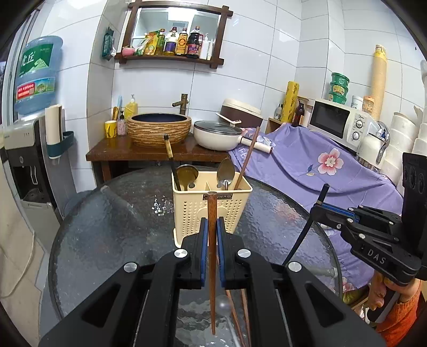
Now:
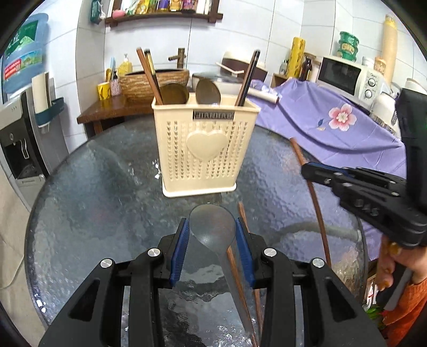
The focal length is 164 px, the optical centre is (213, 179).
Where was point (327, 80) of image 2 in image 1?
[318, 124]
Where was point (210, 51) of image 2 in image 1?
[210, 97]
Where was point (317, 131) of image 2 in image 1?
[306, 177]
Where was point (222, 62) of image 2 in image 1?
[222, 111]
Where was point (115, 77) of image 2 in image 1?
[122, 117]
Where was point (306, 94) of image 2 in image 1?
[298, 139]
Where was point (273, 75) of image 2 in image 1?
[268, 120]
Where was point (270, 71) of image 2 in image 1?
[265, 117]
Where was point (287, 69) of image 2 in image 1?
[281, 113]
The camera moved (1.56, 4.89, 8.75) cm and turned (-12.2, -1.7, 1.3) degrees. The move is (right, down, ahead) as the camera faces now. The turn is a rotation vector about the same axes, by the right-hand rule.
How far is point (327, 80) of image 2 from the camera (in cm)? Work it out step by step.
Match in image 1: (318, 124)
Lens distortion: too large to triangulate
Depth by eye ~ 70.1 cm
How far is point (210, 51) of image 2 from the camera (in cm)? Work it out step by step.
Match in image 1: (210, 97)
Lens distortion: too large to triangulate
Depth by eye ~ 88.3 cm
